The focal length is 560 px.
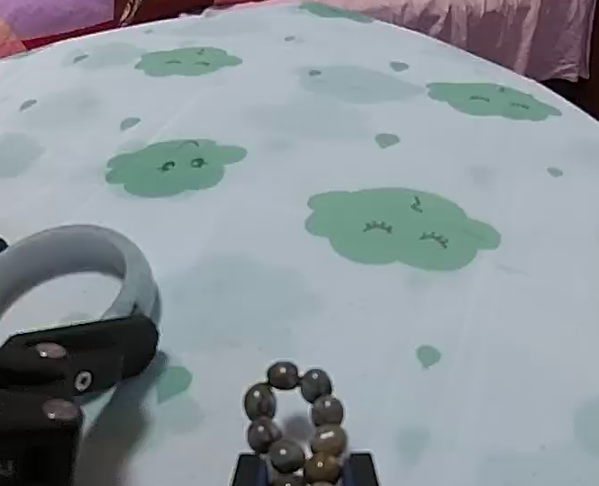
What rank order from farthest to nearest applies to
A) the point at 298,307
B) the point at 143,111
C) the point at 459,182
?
the point at 143,111
the point at 459,182
the point at 298,307

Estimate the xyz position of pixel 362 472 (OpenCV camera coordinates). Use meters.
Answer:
(0.013, 0.046, 0.105)

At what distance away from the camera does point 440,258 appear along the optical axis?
18.7 cm

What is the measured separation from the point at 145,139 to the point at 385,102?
0.398 ft

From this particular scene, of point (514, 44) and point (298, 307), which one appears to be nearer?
point (298, 307)

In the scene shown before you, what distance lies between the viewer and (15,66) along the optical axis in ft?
1.21

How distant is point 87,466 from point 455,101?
9.40 inches

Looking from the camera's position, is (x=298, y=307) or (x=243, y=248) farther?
(x=243, y=248)

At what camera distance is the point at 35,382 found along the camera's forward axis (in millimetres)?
109

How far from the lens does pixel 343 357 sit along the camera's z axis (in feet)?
0.52

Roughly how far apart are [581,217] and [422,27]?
0.98 m

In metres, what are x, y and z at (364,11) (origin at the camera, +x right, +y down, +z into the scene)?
(0.123, -0.454, 1.004)

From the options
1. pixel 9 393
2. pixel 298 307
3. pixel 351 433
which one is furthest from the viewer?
pixel 298 307

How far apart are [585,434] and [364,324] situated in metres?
0.07

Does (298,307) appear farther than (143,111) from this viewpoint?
No

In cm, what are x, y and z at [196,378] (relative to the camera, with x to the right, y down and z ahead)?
(-3.0, 3.9, 15.5)

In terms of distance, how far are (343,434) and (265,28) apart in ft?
1.02

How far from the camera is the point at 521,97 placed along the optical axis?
0.28 metres

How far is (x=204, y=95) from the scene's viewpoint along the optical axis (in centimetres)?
29.4

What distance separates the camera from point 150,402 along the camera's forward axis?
5.88 inches

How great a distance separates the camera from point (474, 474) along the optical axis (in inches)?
4.92

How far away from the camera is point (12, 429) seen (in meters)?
0.09
